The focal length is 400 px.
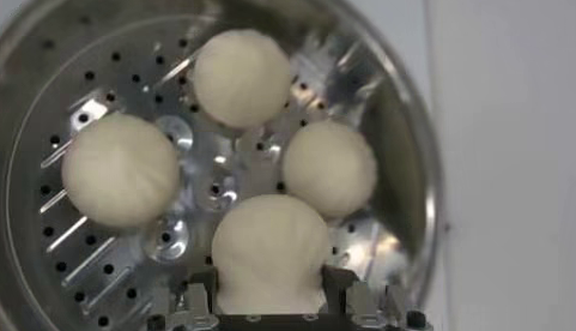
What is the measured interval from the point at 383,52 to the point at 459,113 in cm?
31.2

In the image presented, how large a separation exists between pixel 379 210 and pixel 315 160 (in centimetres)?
7.3

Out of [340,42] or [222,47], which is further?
[340,42]

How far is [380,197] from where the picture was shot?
1.036ft

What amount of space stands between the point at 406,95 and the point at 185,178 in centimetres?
17.5

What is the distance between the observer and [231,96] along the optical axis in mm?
278

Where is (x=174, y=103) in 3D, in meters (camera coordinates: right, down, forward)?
(-0.089, -0.048, 0.305)

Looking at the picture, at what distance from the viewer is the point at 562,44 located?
0.63m

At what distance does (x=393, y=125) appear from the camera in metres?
0.31

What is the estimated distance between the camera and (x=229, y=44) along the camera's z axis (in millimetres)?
278

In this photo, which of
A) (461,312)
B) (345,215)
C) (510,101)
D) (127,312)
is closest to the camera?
(127,312)

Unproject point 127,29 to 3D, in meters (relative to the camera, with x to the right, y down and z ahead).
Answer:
(-0.122, -0.103, 0.295)

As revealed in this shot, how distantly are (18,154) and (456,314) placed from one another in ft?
1.69

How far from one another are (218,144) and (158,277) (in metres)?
0.11

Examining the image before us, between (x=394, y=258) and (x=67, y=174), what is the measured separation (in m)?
0.23

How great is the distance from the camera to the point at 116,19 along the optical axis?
0.28 m

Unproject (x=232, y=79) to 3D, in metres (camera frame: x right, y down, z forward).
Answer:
(-0.039, -0.059, 0.275)

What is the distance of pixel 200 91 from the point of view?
28.5cm

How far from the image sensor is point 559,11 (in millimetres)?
638

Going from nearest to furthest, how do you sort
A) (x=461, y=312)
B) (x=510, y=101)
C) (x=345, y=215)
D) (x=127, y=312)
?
(x=127, y=312), (x=345, y=215), (x=461, y=312), (x=510, y=101)

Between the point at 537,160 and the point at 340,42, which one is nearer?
the point at 340,42

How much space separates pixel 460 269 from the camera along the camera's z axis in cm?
53.0

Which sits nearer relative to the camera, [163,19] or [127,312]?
[127,312]
